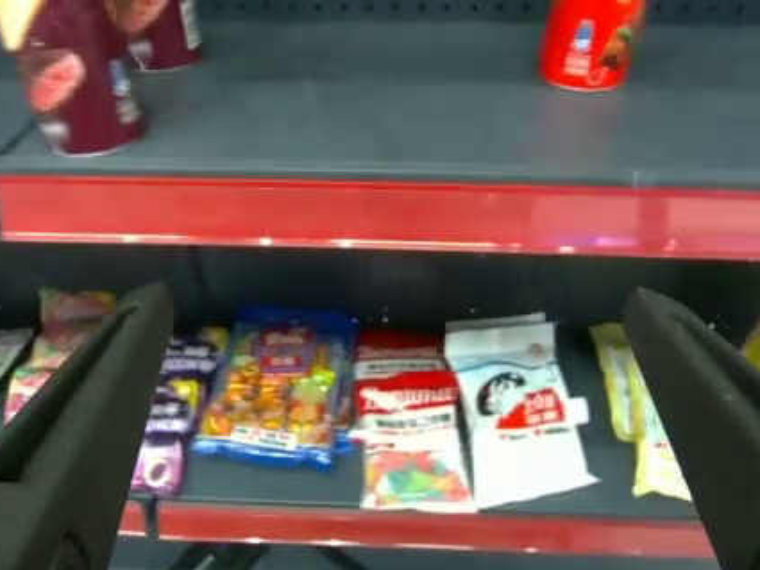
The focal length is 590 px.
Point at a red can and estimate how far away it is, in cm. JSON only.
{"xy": [571, 61], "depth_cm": 42.6}
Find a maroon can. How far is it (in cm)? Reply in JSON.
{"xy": [63, 38], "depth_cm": 32.0}
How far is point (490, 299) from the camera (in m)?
0.79
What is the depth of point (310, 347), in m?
0.75
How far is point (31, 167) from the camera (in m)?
0.36
